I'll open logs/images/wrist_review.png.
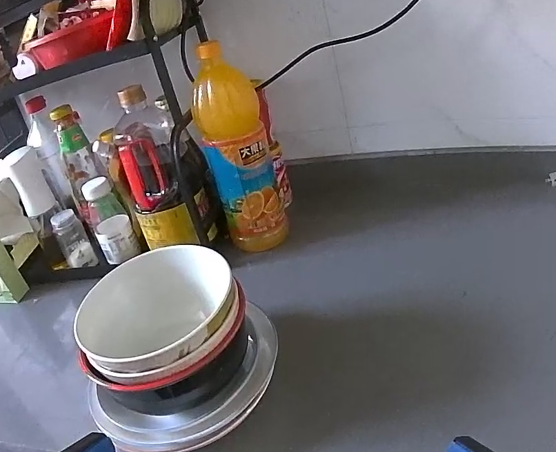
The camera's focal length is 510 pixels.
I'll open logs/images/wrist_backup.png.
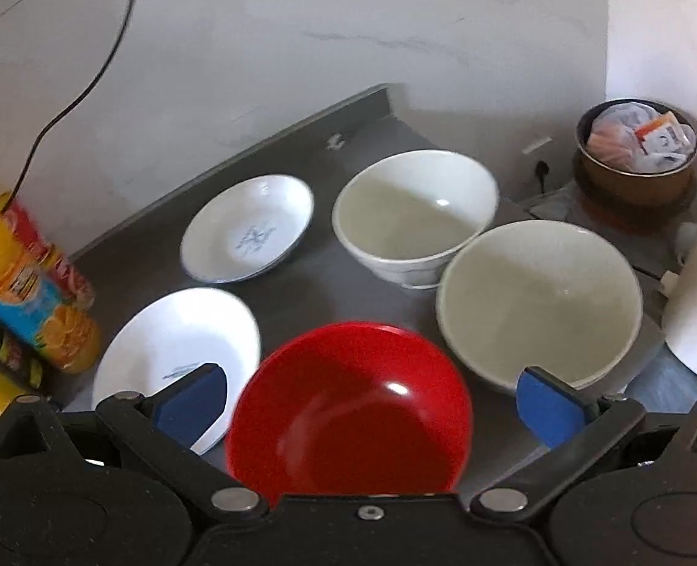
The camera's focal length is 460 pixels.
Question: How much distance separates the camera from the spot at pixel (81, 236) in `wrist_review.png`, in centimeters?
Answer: 73.7 cm

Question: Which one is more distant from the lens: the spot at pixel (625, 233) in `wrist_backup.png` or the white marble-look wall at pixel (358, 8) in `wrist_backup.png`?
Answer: the spot at pixel (625, 233) in `wrist_backup.png`

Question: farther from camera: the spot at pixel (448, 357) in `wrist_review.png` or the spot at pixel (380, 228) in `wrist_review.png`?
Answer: the spot at pixel (380, 228) in `wrist_review.png`

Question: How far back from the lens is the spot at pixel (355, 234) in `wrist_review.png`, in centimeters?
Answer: 68.7 cm

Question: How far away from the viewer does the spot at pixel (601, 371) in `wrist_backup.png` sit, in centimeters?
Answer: 26.1 cm

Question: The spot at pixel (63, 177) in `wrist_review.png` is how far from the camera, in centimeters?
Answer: 72.4 cm

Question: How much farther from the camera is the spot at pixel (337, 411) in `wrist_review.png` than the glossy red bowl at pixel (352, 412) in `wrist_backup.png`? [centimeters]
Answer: 10.0 cm

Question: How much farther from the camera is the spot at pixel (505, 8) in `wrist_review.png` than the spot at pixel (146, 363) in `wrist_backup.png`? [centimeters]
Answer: 15.3 cm

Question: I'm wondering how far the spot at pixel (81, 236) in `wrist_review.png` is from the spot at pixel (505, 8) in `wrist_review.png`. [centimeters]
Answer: 69.1 cm

